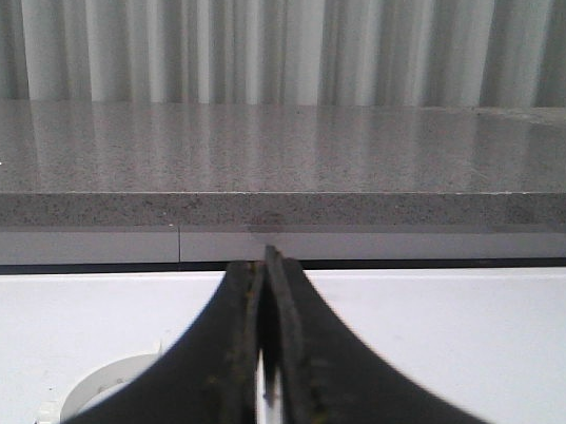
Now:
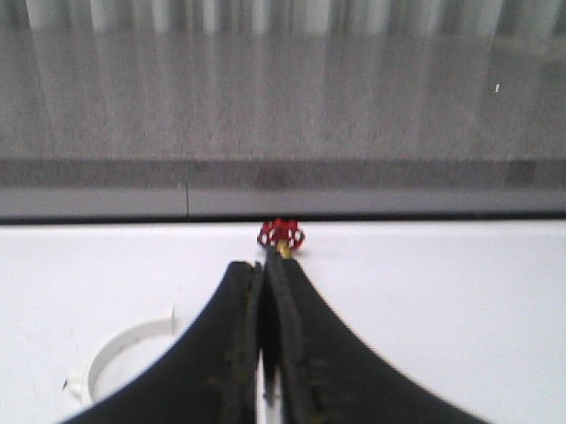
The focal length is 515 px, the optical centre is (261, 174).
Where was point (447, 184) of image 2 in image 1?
[446, 221]
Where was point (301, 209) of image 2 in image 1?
[298, 254]
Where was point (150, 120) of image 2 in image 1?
[143, 165]
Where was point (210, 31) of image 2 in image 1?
[205, 102]
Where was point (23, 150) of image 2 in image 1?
[12, 187]
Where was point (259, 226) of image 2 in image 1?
hidden
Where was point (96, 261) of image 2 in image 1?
[79, 301]
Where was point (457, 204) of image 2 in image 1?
[458, 245]
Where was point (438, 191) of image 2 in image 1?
[438, 231]
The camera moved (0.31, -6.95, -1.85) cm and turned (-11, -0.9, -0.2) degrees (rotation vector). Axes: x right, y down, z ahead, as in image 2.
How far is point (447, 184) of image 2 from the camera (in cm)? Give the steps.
Match in image 1: (446, 221)
Lens distortion: small
With the camera's turn undone = (446, 221) rotated by (11, 0.9, 0.2) degrees = (455, 122)
Disparity in y = 122 - 184 = -62 px
Pixels from centre = 122 - 174 = -52 px
Depth = (focal length · move down - pixels from centre · move ahead) / disparity = (515 · (-6.95) - (-52) · (-1.85)) / (-62) = (-3579.25 - 96.2) / (-62) = -3675.45 / (-62) = 59.3 cm
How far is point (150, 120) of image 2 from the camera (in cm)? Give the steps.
Match in image 1: (143, 165)
Lens distortion: small
With the camera's turn undone = (143, 165) rotated by (11, 0.9, 0.2) degrees = (149, 64)
Disparity in y = 64 - 120 = -56 px
Pixels from centre = 64 - 174 = -110 px
Depth = (focal length · move down - pixels from centre · move ahead) / disparity = (515 · (-6.95) - (-110) · (-1.85)) / (-56) = (-3579.25 - 203.5) / (-56) = -3782.75 / (-56) = 67.5 cm
